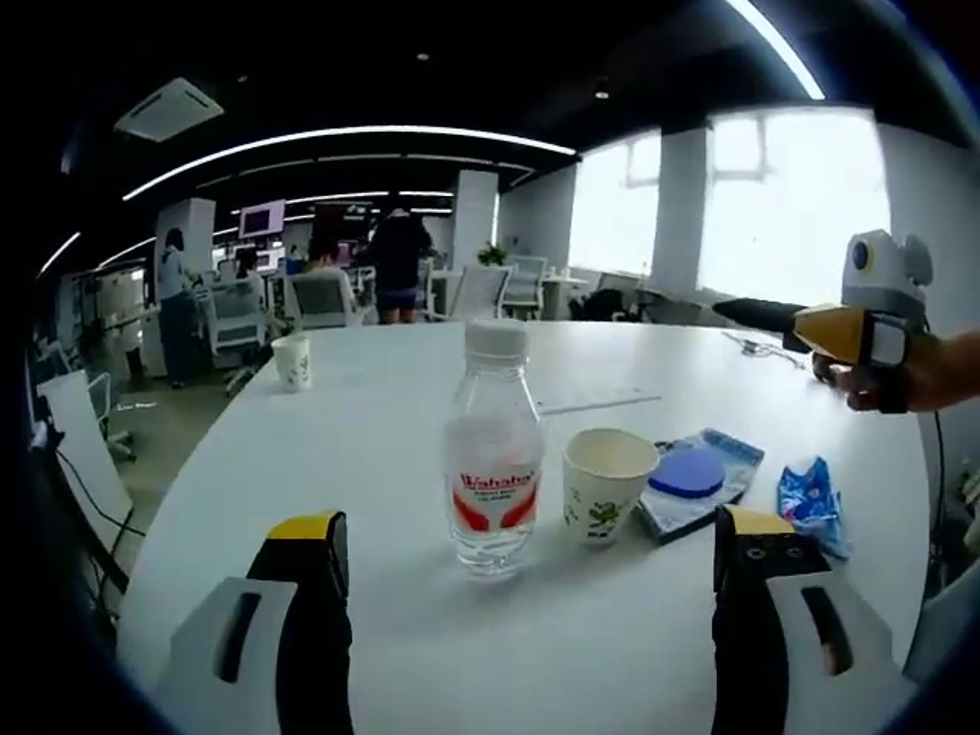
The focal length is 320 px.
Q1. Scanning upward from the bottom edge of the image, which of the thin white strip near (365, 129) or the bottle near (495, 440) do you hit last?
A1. the thin white strip

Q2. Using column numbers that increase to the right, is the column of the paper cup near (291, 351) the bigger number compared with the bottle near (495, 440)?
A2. no

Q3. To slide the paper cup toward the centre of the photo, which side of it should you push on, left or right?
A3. left

